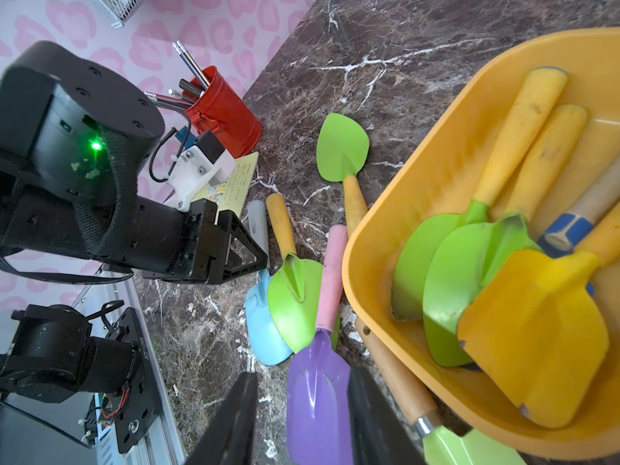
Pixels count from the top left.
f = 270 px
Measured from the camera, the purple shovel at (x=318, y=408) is twenty-two centimetres away.
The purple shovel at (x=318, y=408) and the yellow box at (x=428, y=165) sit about twenty-one centimetres from each other.
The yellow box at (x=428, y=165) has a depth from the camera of twenty-three centimetres.
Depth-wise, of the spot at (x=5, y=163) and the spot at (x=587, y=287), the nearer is the spot at (x=5, y=163).
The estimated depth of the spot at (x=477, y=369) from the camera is nineteen centimetres.
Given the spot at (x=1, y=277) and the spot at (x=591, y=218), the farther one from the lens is the spot at (x=1, y=277).
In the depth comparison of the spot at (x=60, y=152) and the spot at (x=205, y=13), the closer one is the spot at (x=60, y=152).
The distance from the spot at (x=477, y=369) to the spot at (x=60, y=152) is twenty-nine centimetres.
